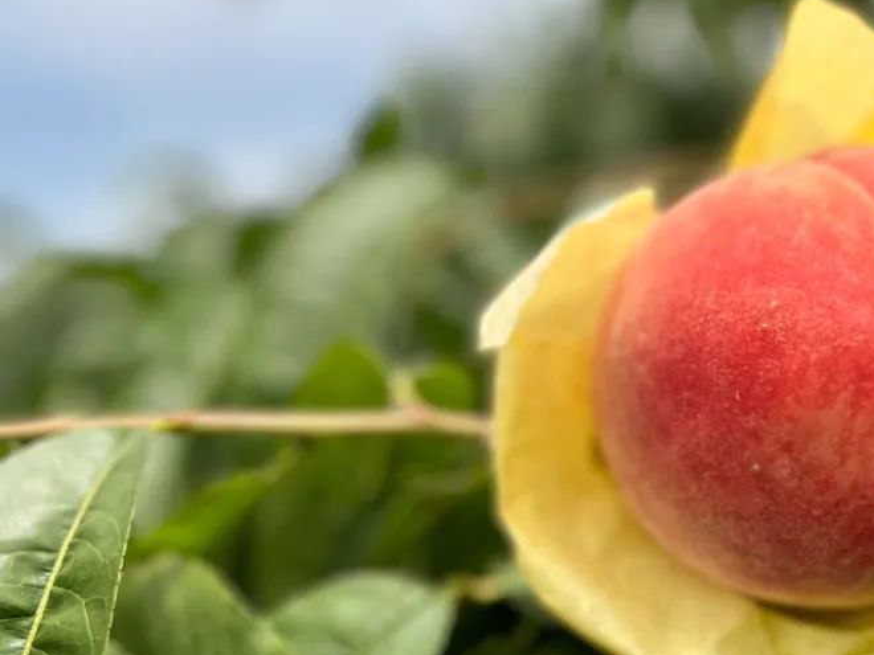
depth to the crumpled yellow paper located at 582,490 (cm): 31.6
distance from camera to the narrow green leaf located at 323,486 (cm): 39.3
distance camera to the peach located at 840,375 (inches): 10.6
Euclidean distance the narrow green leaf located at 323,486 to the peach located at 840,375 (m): 0.163
